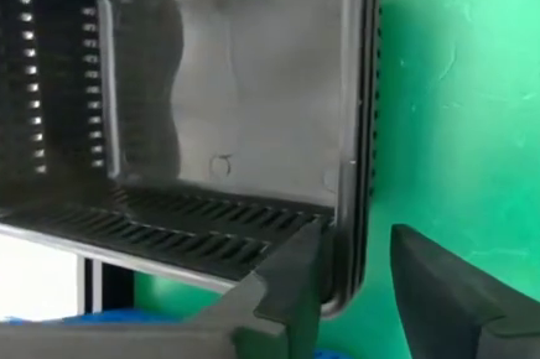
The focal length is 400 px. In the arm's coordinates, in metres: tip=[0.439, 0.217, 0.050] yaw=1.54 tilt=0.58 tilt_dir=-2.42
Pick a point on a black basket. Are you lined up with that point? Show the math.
Black basket: at (172, 66)
Where the gripper would land: (359, 246)
Offset right in the picture ≈ -0.099 m
Offset up in the picture ≈ 0.073 m
Picture right, in the arm's axes = (cos(yaw), sin(yaw)) = (cos(1.54), sin(1.54)) = (0.031, 1.000)
Picture up, in the arm's axes = (-sin(yaw), cos(yaw)) = (-1.000, 0.031)
Move = offset right · picture right + offset up · picture up = -0.099 · (0.031, 1.000) + 0.073 · (-1.000, 0.031) = (-0.076, -0.097) m
New position = tip + move = (0.439, 0.217) + (-0.076, -0.097) = (0.363, 0.120) m
Distance to move = √((-0.076)² + (-0.097)²) = 0.123 m
Lined up (within 0.02 m)? 0.123 ≥ 0.02, so no
